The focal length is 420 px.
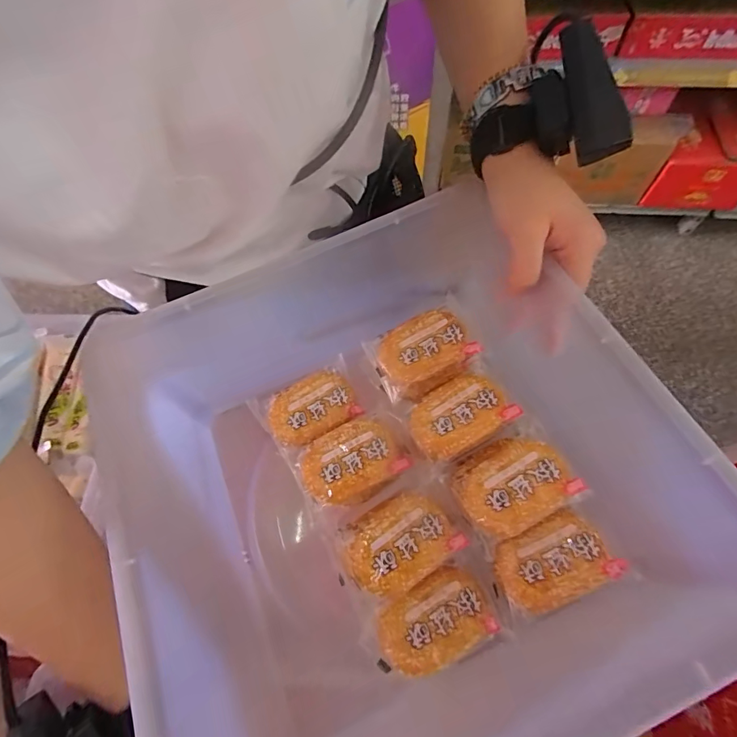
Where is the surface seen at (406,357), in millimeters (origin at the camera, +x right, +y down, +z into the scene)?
(32, -9, 346)

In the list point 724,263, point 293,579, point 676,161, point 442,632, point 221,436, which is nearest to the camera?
point 442,632

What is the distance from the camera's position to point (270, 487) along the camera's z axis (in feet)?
1.184

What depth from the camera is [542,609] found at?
27.4 cm

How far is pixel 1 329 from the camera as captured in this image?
23.0cm

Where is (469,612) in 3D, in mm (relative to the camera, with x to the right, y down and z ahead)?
(68, 165, 281)

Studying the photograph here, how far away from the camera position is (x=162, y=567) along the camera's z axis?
22.5 cm

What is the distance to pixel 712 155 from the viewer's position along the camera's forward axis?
1268mm

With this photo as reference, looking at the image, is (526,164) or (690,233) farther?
(690,233)

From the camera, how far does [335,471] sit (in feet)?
1.040

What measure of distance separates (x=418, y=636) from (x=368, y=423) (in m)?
0.149

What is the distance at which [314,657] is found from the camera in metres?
0.298

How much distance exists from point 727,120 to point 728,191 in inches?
7.97

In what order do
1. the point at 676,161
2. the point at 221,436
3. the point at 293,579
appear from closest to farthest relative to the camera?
the point at 293,579 → the point at 221,436 → the point at 676,161

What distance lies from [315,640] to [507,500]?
0.174 metres

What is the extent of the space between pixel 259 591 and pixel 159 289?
286 mm

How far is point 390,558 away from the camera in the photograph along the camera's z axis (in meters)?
0.287

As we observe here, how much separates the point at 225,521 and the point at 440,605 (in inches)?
6.65

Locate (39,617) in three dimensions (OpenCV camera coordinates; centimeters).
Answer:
(-17.9, 13.5, 22.7)

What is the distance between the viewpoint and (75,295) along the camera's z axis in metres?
0.413

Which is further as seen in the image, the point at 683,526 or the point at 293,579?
the point at 293,579

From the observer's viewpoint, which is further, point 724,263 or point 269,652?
point 724,263

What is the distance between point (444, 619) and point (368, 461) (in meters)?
0.117
